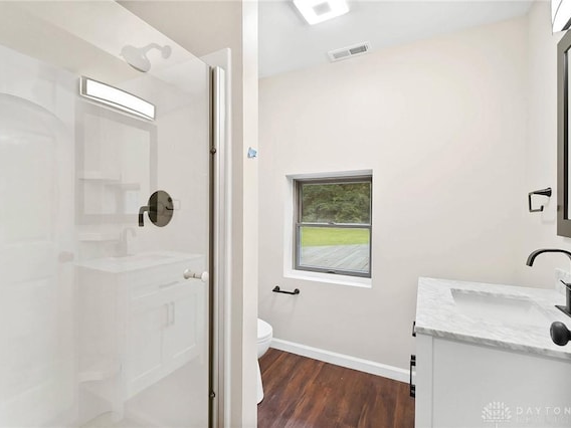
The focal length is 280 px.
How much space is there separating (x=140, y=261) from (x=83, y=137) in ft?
1.61

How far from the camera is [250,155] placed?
1.24 meters

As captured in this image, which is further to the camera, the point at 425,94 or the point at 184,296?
the point at 425,94

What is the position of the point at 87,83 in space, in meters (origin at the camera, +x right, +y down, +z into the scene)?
(-0.68, -0.45, 0.92)

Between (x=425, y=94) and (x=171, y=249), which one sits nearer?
(x=171, y=249)

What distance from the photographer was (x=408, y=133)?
2077mm

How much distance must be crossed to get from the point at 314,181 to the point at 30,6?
81.9 inches

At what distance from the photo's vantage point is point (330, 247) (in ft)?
8.41

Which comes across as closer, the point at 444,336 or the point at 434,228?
the point at 444,336

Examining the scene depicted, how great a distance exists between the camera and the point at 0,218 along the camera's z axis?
0.89 m

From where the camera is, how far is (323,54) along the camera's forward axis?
220cm

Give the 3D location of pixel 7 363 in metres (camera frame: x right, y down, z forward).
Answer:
(-1.03, 0.55, 0.98)

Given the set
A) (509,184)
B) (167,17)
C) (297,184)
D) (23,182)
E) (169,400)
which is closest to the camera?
(23,182)

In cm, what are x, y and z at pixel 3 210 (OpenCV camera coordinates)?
(-96, -1, 90)

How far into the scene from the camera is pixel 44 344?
3.50 ft

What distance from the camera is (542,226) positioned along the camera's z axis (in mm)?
1601

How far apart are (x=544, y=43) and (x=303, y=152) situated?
1548mm

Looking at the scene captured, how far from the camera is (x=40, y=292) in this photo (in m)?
1.03

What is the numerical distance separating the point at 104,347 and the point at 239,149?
0.93 meters

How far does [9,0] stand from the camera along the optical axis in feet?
2.35

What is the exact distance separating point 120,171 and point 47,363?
2.77 ft

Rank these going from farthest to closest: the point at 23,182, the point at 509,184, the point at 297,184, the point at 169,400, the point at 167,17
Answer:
1. the point at 297,184
2. the point at 509,184
3. the point at 167,17
4. the point at 169,400
5. the point at 23,182

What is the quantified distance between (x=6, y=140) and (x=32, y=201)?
22cm
